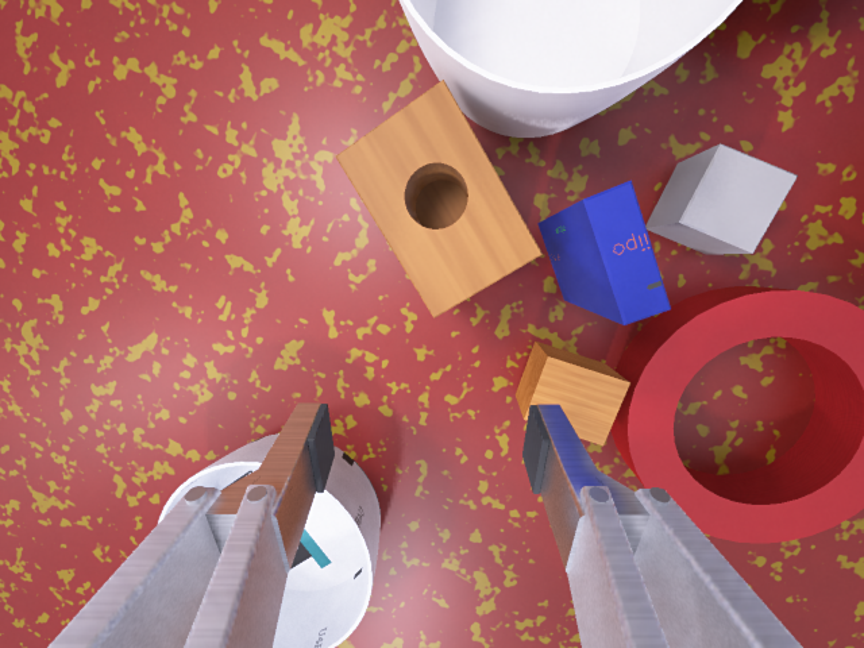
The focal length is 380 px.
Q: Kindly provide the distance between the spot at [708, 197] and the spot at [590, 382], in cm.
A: 8.3
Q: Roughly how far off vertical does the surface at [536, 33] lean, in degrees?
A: 90
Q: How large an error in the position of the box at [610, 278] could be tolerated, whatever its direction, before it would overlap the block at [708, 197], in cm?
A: 3.0
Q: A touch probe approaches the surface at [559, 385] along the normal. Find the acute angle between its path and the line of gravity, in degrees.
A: 0
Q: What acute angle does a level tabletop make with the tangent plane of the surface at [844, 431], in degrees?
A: 90
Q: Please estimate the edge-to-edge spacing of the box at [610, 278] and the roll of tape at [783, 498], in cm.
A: 3.1
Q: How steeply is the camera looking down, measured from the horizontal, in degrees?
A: 79
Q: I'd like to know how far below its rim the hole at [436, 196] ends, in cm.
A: 2.7
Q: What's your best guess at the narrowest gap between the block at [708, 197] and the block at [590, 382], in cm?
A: 6.5
